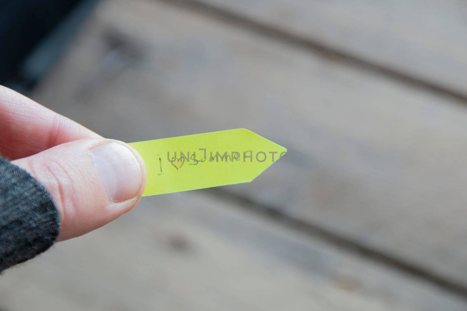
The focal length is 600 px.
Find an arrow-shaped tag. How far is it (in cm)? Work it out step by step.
Pixel: (205, 159)
Endpoints: (146, 168), (286, 149)
Size in pixels = √((286 - 146)² + (168 - 149)²) = 141 px
Actual size ≈ 3.2 cm
Depth = focal length × actual size / size in pixels = 600 × 3.2 / 141 = 13.6 cm
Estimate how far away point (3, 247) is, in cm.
11.6
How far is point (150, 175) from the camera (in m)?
0.138
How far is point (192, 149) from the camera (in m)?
0.134
